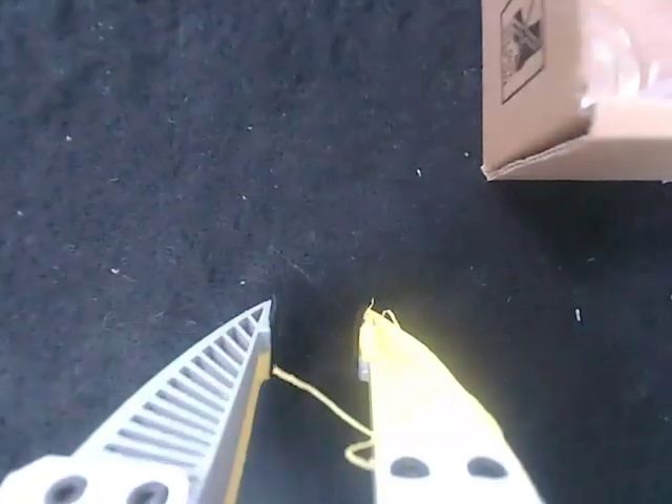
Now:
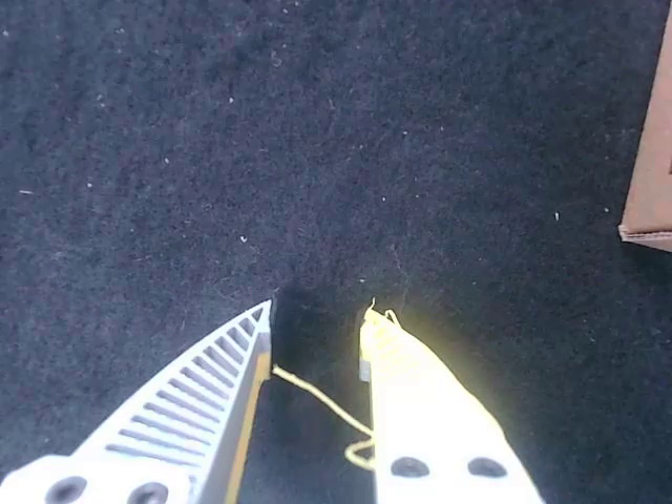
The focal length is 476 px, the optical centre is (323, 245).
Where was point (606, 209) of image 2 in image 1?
[466, 153]
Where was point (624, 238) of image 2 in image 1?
[488, 178]
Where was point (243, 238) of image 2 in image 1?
[116, 270]
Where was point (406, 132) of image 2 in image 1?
[253, 127]
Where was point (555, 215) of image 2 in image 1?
[417, 172]
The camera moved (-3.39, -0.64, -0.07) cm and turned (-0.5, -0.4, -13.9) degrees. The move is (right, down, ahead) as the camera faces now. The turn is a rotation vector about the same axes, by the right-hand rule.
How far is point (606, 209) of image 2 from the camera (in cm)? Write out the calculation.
Same point in image 1: (466, 153)
Lens distortion: small
Without the rotation = (466, 153) rotated by (0.5, 0.4, 13.9) degrees = (488, 186)
Parallax in x = 488 - 606 = -118 px
Pixels from centre = 488 - 323 = 165 px
Depth = (focal length * move right - pixels from centre * move ahead) / parallax = (476 * (-3.39) - 165 * (-0.07)) / (-118) = (-1613.64 - (-11.55)) / (-118) = -1602.09 / (-118) = 13.6 cm
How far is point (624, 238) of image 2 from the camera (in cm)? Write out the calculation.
Same point in image 1: (488, 178)
Lens distortion: small
Without the rotation = (488, 178) rotated by (0.5, 0.4, 13.9) degrees = (504, 216)
Parallax in x = 504 - 624 = -120 px
Pixels from centre = 504 - 323 = 181 px
Depth = (focal length * move right - pixels from centre * move ahead) / parallax = (476 * (-3.39) - 181 * (-0.07)) / (-120) = (-1613.64 - (-12.67)) / (-120) = -1600.97 / (-120) = 13.3 cm
